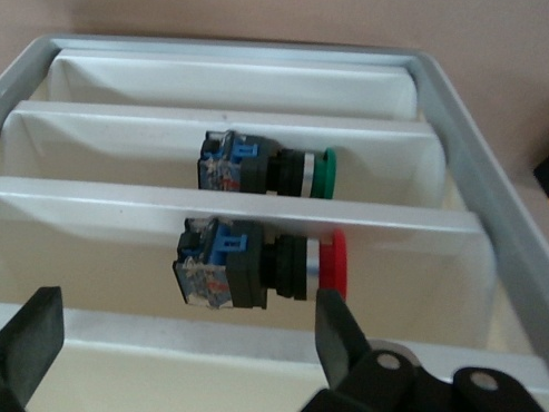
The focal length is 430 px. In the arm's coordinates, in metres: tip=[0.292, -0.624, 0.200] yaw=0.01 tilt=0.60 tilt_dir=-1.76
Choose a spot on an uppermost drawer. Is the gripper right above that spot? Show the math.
Uppermost drawer: at (192, 350)
Where the gripper would land: (189, 312)
Error right in the image ≈ 0.004 m
Error up in the image ≈ -0.001 m
Image right, in the arm's axes = (cos(yaw), sin(yaw)) = (cos(0.01), sin(0.01)) = (1.000, 0.010)
Image up, in the arm's axes = (-sin(yaw), cos(yaw)) = (-0.010, 1.000)
Move = error right × image right + error up × image up = 0.004 × (1.000, 0.010) + (-0.001) × (-0.010, 1.000) = (0.004, -0.001) m
New position = tip + move = (0.292, -0.624) + (0.004, -0.001) = (0.296, -0.625) m
Distance to move = √(0.004² + (-0.001)²) = 0.004 m
Lined up (within 0.02 m)? 0.004 < 0.02, so yes
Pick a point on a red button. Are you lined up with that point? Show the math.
Red button: at (258, 262)
Where the gripper would land: (189, 312)
Error right in the image ≈ 0.025 m
Error up in the image ≈ -0.009 m (as if seen from straight overhead; perspective puts the point's pixel above the landing spot)
Image right, in the arm's axes = (cos(yaw), sin(yaw)) = (cos(0.01), sin(0.01)) = (1.000, 0.010)
Image up, in the arm's axes = (-sin(yaw), cos(yaw)) = (-0.010, 1.000)
Move = error right × image right + error up × image up = 0.025 × (1.000, 0.010) + (-0.009) × (-0.010, 1.000) = (0.025, -0.009) m
New position = tip + move = (0.292, -0.624) + (0.025, -0.009) = (0.317, -0.633) m
Distance to move = √(0.025² + (-0.009)²) = 0.027 m
Lined up (within 0.02 m)? 0.027 ≥ 0.02, so no
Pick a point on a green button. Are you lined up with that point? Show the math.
Green button: at (263, 169)
Where the gripper would land: (189, 312)
Error right in the image ≈ 0.025 m
Error up in the image ≈ -0.009 m (as if seen from straight overhead; perspective puts the point's pixel above the landing spot)
Image right, in the arm's axes = (cos(yaw), sin(yaw)) = (cos(0.01), sin(0.01)) = (1.000, 0.010)
Image up, in the arm's axes = (-sin(yaw), cos(yaw)) = (-0.010, 1.000)
Move = error right × image right + error up × image up = 0.025 × (1.000, 0.010) + (-0.009) × (-0.010, 1.000) = (0.025, -0.009) m
New position = tip + move = (0.292, -0.624) + (0.025, -0.009) = (0.317, -0.633) m
Distance to move = √(0.025² + (-0.009)²) = 0.027 m
Lined up (within 0.02 m)? 0.027 ≥ 0.02, so no
